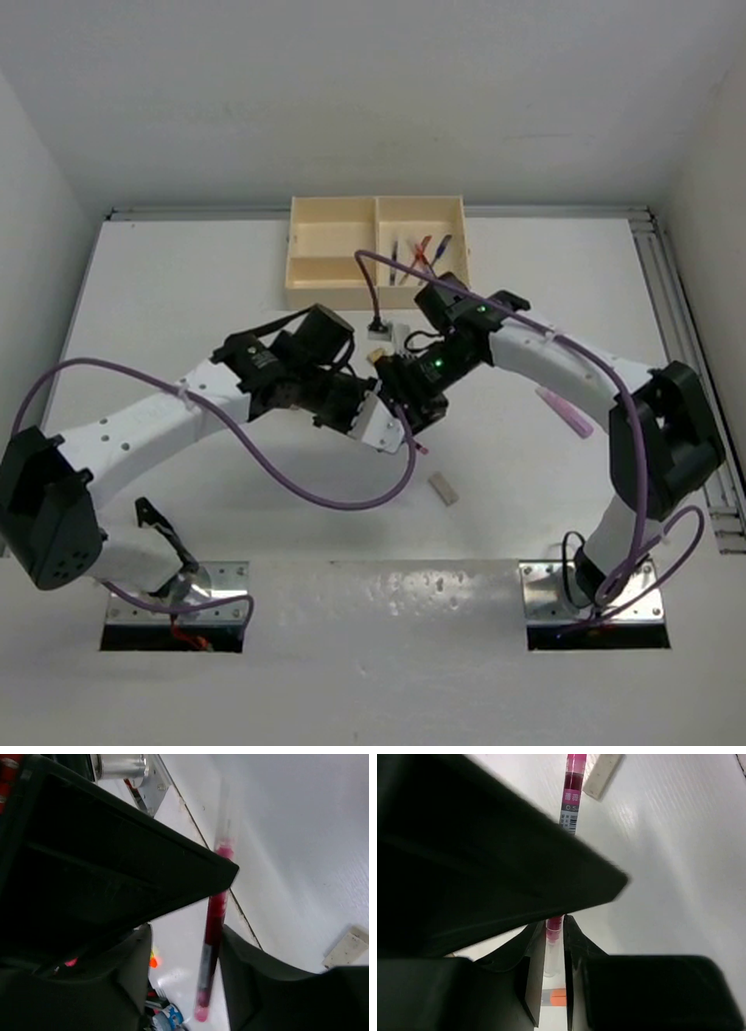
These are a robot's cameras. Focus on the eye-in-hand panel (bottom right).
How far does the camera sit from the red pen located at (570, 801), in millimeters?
119 mm
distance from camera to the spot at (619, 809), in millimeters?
254 mm
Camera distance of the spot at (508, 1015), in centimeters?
6.3 cm
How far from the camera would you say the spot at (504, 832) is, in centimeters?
6.4 cm
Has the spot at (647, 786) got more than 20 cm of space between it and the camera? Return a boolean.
true
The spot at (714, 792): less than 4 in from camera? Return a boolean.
false
